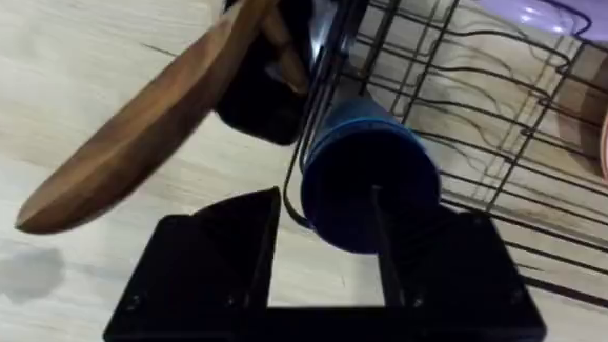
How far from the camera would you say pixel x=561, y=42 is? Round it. 0.30 m
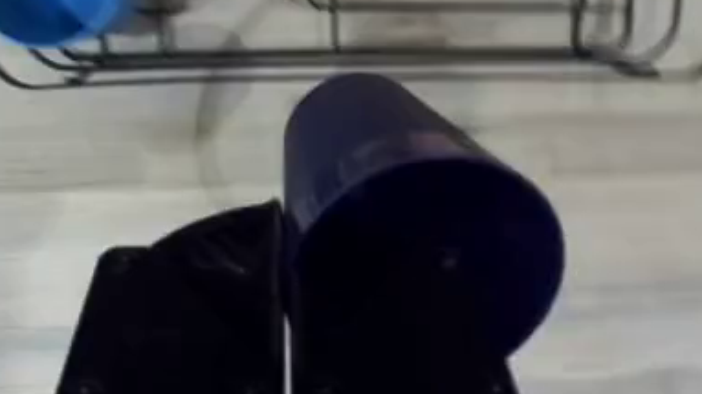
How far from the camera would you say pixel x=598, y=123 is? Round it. 0.48 m
